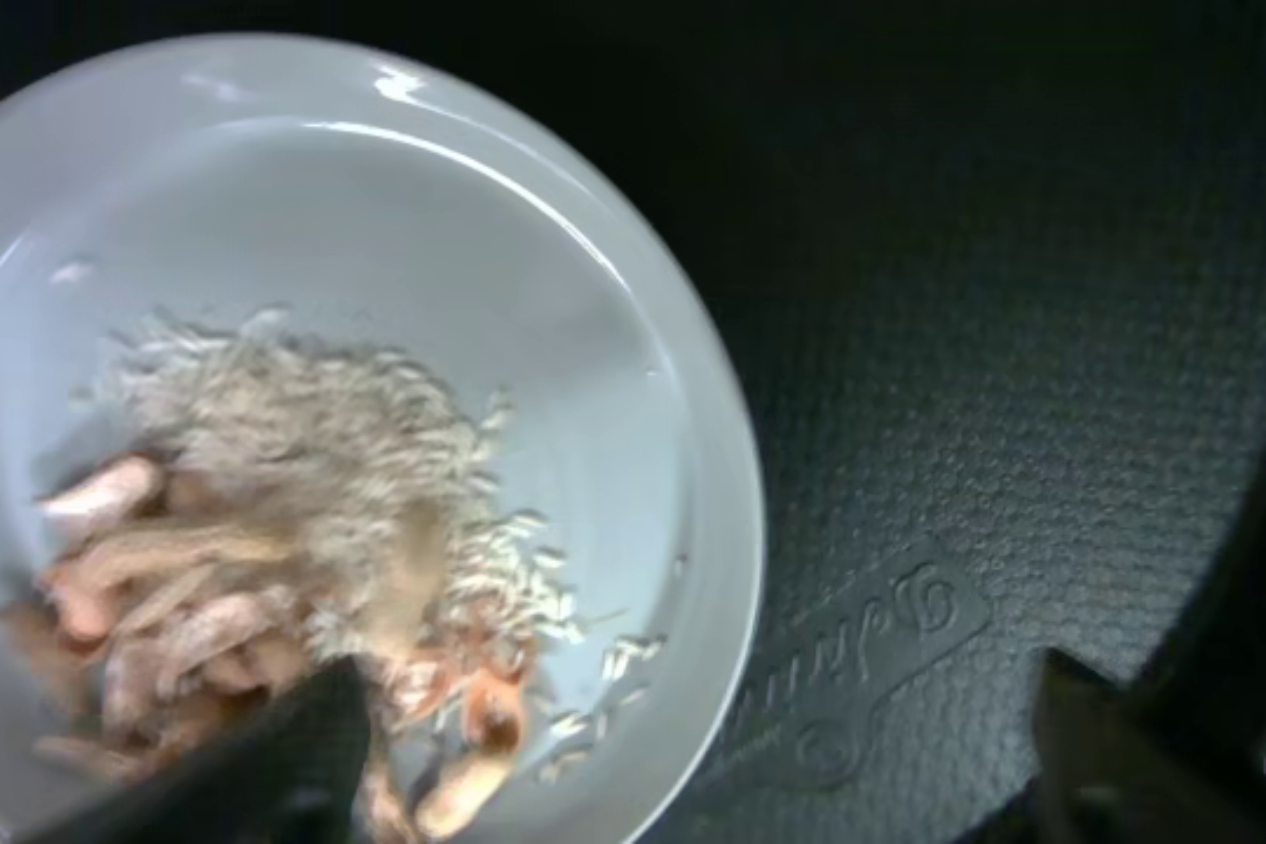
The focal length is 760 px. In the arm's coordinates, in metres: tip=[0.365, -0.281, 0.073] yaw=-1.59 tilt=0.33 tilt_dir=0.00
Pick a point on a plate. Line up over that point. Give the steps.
Plate: pixel (214, 179)
Where the gripper would land: (706, 540)
Offset right in the picture ~ -0.102 m
Offset up in the picture ~ 0.075 m
Picture right, in the arm's axes = (cos(yaw), sin(yaw)) = (cos(-1.59), sin(-1.59)) = (-0.019, -1.000)
Picture up, in the arm's axes = (-sin(yaw), cos(yaw)) = (1.000, -0.019)
Move = offset right * picture right + offset up * picture up = -0.102 * (-0.019, -1.000) + 0.075 * (1.000, -0.019) = (0.077, 0.101) m
Target = tip + move = (0.365, -0.281) + (0.077, 0.101) = (0.442, -0.180) m
Length of the move = sqrt(0.077**2 + 0.101**2) = 0.127 m
Already lined up (within 0.02 m)? 0.127 >= 0.02, so no
